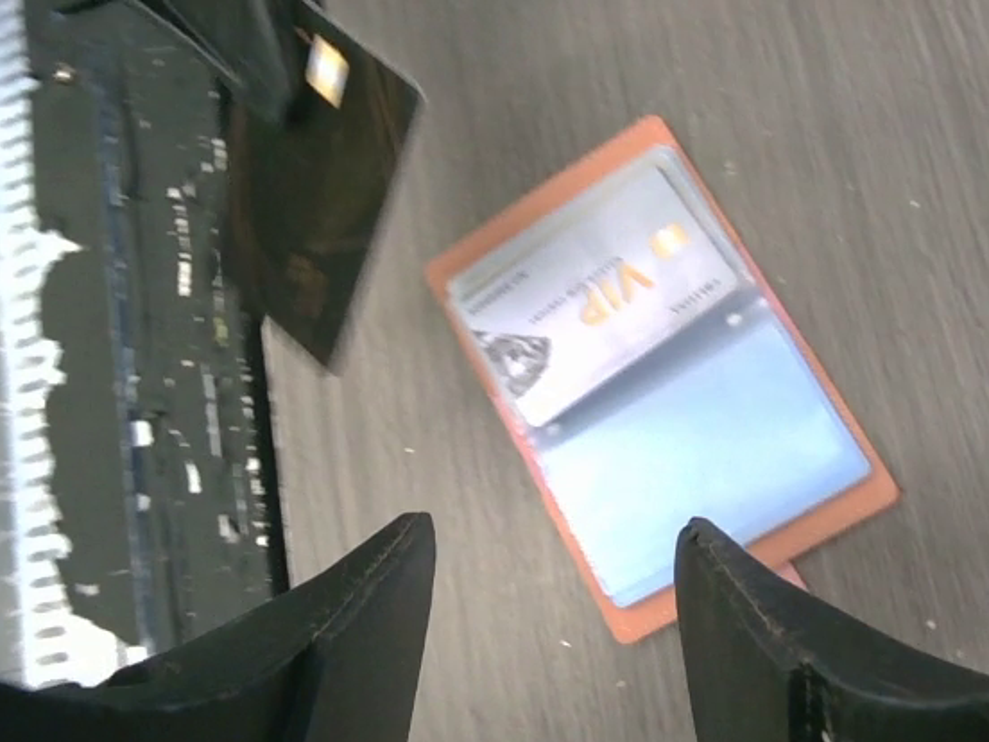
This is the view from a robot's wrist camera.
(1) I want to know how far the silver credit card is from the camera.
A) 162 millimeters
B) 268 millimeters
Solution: B
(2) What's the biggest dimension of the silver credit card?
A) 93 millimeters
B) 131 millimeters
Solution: A
